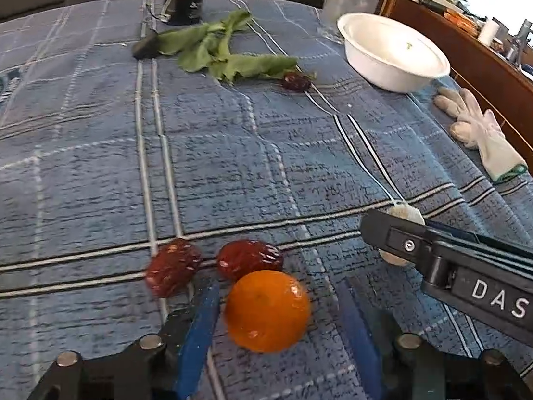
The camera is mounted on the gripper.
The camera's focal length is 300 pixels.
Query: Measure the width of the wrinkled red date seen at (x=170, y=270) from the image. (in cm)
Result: ~1.9 cm.
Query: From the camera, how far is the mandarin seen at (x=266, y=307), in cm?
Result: ~11.0 cm.
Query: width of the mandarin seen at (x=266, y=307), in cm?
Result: ~3.4 cm.
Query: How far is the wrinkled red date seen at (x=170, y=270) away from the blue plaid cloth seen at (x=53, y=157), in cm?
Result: ~10.8 cm.
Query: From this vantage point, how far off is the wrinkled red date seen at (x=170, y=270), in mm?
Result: ~123 mm.
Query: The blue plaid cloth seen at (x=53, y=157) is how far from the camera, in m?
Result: ~0.139 m.
